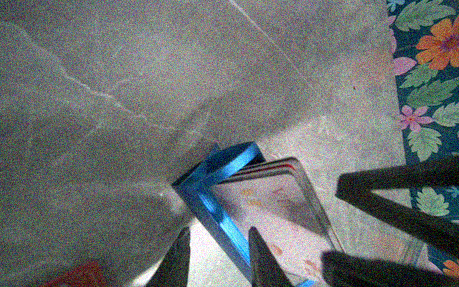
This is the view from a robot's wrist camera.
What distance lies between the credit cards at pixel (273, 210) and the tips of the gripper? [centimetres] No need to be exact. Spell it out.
three centimetres
